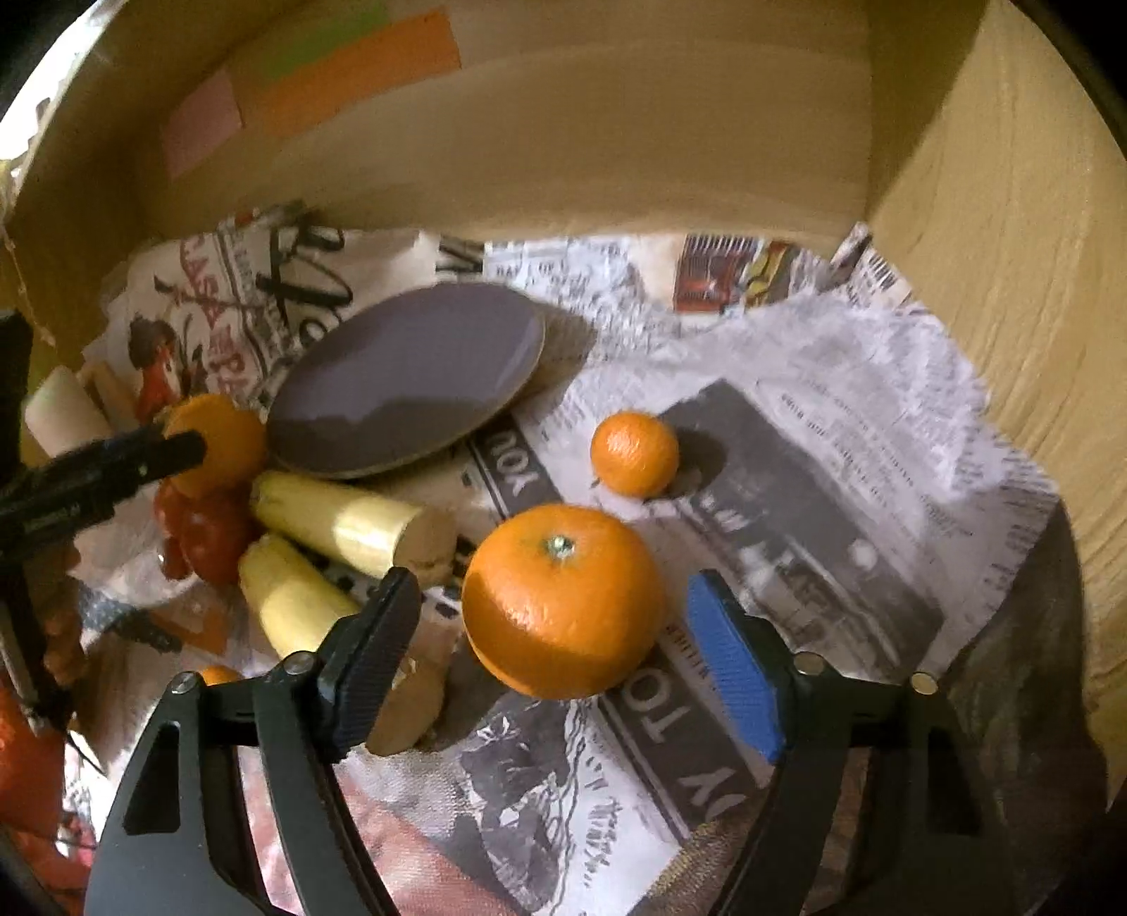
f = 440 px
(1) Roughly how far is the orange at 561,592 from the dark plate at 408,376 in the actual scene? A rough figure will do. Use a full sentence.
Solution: From the orange at 561,592 to the dark plate at 408,376 it is 21 centimetres.
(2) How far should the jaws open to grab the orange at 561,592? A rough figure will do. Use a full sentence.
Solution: To grasp the orange at 561,592, the gripper must open about 6 centimetres.
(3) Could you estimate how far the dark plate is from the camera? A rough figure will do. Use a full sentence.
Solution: The dark plate lies at roughly 27 centimetres from the camera.
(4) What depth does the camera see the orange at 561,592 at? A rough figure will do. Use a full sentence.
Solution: The camera's distance to the orange at 561,592 comes out to 11 centimetres.
